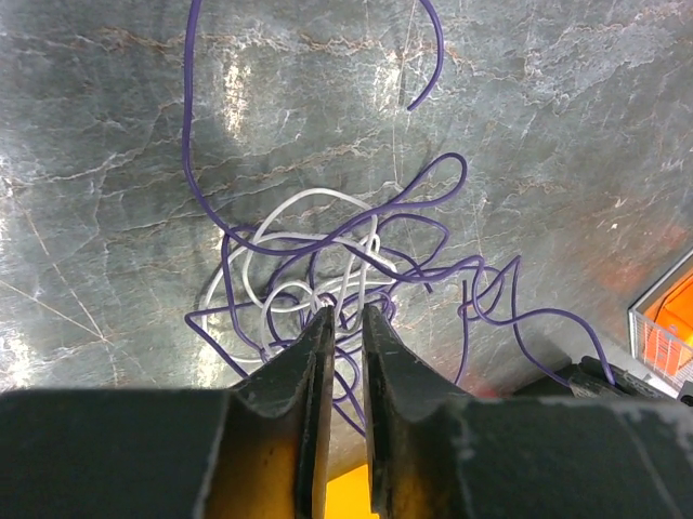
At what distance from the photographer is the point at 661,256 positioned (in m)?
0.407

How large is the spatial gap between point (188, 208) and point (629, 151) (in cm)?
26.0

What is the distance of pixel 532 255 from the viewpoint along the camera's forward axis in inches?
10.76

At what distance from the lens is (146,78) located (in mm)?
111

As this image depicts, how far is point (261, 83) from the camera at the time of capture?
0.126 metres

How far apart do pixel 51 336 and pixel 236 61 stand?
10.8cm

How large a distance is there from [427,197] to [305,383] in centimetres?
12.8

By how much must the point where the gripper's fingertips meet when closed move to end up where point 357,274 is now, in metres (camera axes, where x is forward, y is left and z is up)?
(0.047, -0.005, 0.013)

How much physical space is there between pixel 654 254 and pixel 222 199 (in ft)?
1.361

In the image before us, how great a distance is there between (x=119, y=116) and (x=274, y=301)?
93 mm

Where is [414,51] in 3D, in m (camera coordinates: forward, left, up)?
(0.145, -0.021, 0.072)

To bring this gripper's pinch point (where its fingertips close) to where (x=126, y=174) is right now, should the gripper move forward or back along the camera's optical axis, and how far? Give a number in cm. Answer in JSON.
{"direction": "back", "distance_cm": 2.7}

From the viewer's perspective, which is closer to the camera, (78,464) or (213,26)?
(78,464)

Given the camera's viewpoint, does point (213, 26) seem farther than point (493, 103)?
No

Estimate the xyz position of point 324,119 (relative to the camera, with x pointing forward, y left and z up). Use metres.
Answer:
(0.143, 0.010, 0.048)

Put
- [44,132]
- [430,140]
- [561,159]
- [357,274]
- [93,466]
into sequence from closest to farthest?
[93,466], [44,132], [430,140], [357,274], [561,159]

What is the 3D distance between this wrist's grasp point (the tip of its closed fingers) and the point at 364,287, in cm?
5.4

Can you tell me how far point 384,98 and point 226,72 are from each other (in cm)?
5.6

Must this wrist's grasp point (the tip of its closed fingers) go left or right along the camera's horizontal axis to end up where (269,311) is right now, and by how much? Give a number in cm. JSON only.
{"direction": "left", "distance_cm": 3.4}

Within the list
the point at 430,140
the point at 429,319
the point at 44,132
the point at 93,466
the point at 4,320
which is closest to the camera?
the point at 93,466

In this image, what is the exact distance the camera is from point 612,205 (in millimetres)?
291

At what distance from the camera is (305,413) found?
0.067 metres

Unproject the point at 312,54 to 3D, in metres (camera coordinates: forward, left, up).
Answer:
(0.129, 0.012, 0.063)

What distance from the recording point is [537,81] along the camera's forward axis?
184 mm

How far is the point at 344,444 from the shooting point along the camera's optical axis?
0.975 ft

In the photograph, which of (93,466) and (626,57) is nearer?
(93,466)

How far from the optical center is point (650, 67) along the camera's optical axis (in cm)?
21.9
